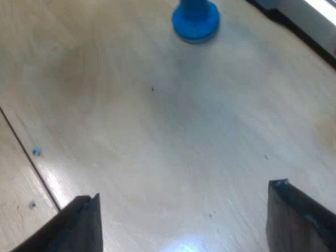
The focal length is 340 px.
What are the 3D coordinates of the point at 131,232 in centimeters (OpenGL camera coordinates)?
(-3.2, -9.3, -30.0)

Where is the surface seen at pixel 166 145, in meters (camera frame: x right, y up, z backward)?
(-0.002, -0.019, -0.328)

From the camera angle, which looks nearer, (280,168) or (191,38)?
(280,168)

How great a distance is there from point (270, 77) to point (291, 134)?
0.064 meters

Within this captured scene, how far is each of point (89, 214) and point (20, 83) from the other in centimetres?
31.8

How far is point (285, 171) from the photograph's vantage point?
304mm

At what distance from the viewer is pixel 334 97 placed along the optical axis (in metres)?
0.326

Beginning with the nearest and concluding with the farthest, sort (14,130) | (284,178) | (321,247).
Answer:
1. (321,247)
2. (284,178)
3. (14,130)

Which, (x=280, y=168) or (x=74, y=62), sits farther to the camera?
(x=74, y=62)

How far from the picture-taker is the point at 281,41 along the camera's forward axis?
0.357 metres

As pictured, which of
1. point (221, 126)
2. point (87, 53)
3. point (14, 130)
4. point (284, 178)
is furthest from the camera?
point (87, 53)

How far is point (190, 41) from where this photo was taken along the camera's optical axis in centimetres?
36.6

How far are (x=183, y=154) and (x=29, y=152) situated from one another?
0.151 m

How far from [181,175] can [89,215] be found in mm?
218

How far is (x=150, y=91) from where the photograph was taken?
0.354m

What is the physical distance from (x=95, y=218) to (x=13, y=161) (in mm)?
270

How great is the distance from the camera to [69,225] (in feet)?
0.287

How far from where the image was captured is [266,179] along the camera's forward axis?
0.303m

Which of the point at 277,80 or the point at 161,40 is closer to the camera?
the point at 277,80

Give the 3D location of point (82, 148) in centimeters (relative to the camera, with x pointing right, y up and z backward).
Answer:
(-8.3, -2.2, -33.8)

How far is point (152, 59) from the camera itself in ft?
1.212

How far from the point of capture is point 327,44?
0.312 metres

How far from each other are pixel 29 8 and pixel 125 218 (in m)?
0.278
